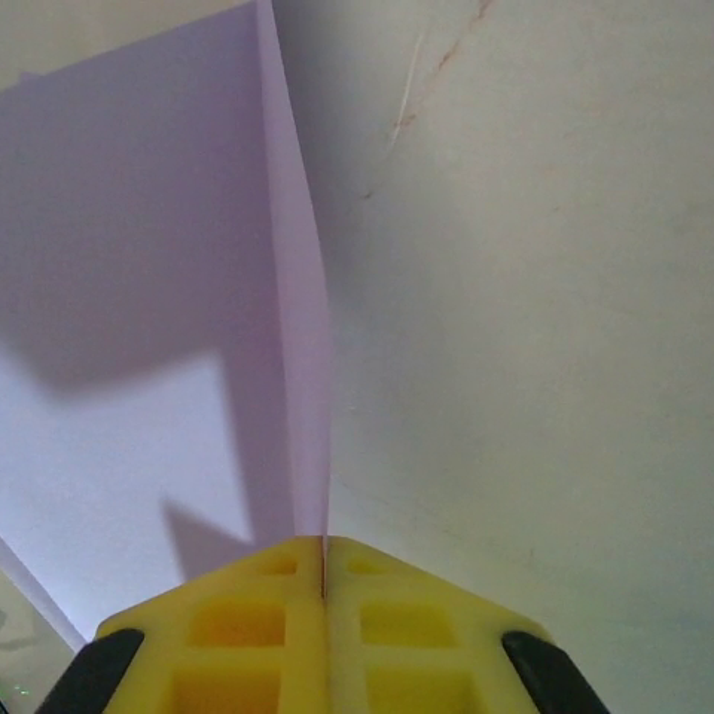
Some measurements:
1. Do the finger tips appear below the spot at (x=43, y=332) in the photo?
yes
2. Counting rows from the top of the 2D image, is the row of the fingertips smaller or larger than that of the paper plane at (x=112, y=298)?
larger
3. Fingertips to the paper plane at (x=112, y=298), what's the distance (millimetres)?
61mm
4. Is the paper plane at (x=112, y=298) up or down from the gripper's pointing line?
up
